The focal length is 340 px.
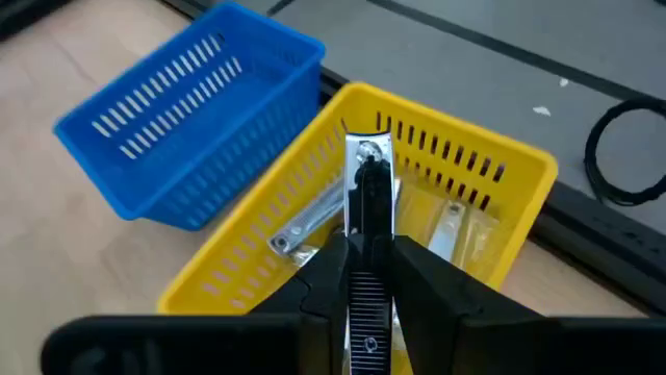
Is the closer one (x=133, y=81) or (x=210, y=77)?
(x=133, y=81)

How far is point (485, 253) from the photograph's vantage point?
172mm

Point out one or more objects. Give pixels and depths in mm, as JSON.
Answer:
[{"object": "silvery clipper", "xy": [366, 182], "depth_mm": 98}]

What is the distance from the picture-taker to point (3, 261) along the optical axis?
0.247 m

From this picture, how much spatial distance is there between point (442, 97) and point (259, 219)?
121.9 centimetres

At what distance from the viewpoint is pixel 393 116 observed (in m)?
0.184

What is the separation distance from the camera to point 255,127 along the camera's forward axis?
8.06 inches

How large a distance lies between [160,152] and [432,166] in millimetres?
210

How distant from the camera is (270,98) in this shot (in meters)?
0.199

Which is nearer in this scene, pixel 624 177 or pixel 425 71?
pixel 624 177

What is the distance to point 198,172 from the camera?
0.189 m

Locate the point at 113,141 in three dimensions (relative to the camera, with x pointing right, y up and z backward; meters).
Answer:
(-0.162, 0.036, -0.247)

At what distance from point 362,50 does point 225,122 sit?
1329 mm

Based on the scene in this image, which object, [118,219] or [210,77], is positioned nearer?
[118,219]

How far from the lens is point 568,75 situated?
1.192 m

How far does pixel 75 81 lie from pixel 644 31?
5.655 feet

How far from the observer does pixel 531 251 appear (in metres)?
0.183

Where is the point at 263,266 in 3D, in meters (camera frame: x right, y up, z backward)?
(-0.039, -0.042, -0.186)
